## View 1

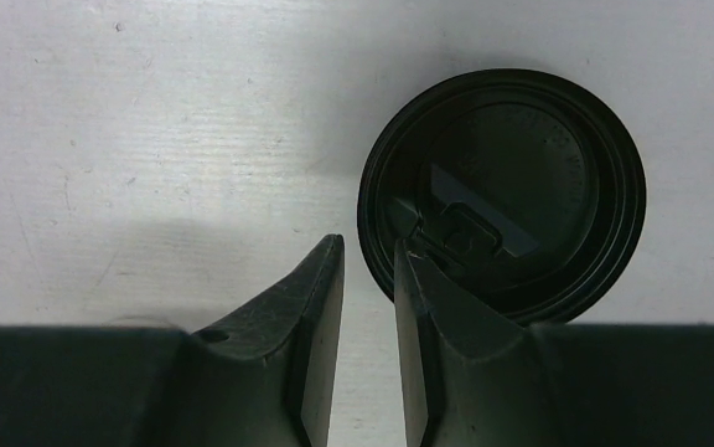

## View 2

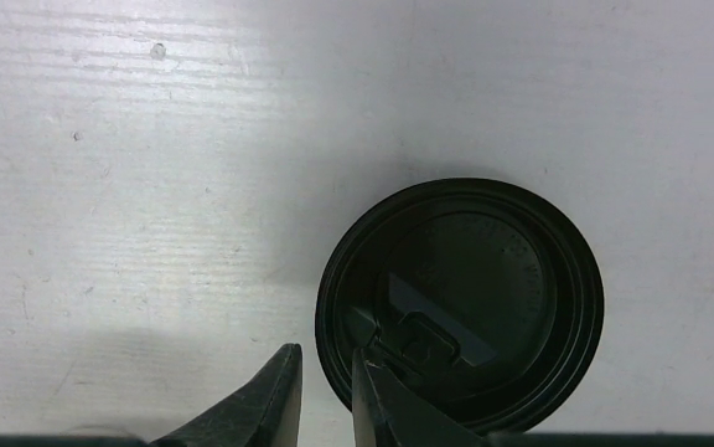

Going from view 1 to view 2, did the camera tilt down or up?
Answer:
Up.
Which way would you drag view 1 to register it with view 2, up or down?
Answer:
Down.
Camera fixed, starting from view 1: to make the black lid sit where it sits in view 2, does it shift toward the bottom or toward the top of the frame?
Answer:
Toward the bottom.
